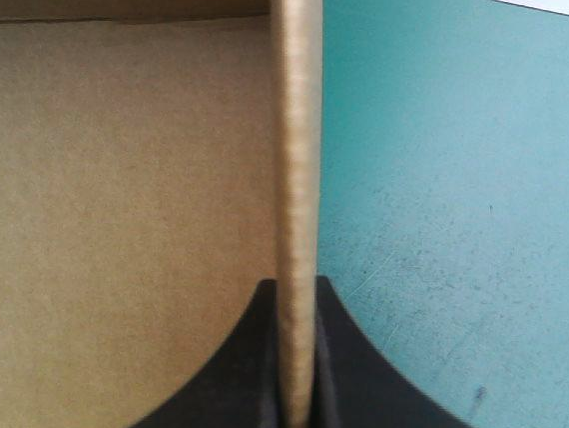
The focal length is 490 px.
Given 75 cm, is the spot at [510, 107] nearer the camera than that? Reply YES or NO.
YES
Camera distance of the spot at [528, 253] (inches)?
Roughly 15.5 in
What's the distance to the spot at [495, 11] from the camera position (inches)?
Roughly 19.2 in
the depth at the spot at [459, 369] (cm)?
Roughly 37.4 cm
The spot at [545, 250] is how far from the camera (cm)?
Roughly 39.2 cm
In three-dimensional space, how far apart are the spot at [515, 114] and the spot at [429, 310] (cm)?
Roughly 19.5 cm
